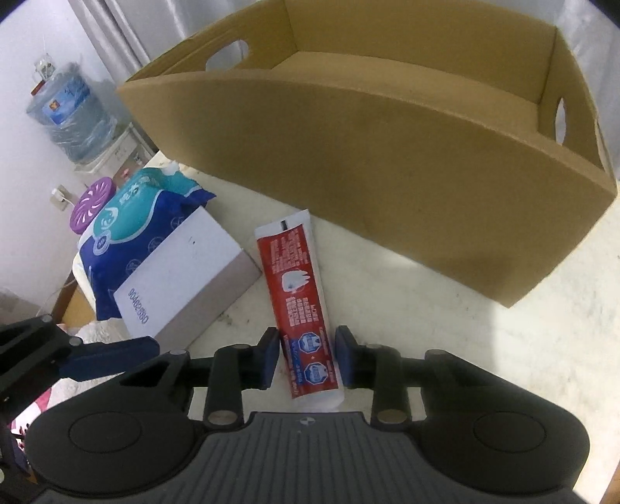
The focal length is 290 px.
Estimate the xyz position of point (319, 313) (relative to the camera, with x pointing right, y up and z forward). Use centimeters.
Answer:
(0.6, -2.7, 14.2)

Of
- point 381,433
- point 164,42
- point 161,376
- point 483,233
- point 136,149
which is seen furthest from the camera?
point 136,149

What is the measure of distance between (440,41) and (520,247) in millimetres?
305

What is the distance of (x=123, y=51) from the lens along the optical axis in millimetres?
502

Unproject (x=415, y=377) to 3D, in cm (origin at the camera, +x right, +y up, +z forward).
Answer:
(3.5, -3.7, 8.1)

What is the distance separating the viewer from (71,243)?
2.989 ft

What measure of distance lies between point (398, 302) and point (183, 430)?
0.460ft

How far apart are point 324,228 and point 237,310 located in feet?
0.27

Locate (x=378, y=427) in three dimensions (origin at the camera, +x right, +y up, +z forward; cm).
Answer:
(1.6, -3.6, 5.3)

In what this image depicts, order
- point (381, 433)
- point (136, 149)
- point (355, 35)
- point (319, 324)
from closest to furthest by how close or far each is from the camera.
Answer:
1. point (381, 433)
2. point (319, 324)
3. point (355, 35)
4. point (136, 149)

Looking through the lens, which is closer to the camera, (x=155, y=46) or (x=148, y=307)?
(x=148, y=307)

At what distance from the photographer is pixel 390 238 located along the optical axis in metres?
0.17

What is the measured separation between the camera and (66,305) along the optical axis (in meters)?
0.92

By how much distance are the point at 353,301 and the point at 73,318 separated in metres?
1.26

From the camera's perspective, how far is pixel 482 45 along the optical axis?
0.21 meters

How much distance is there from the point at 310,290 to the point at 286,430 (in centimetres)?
9.9

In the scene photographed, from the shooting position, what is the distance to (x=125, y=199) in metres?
0.18

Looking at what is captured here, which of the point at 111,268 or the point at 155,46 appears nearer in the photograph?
the point at 111,268

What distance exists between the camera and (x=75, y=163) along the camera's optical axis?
0.76 metres

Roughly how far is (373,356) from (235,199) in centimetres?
18.3

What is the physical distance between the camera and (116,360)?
136 millimetres

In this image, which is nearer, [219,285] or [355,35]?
[219,285]

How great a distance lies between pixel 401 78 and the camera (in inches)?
10.32
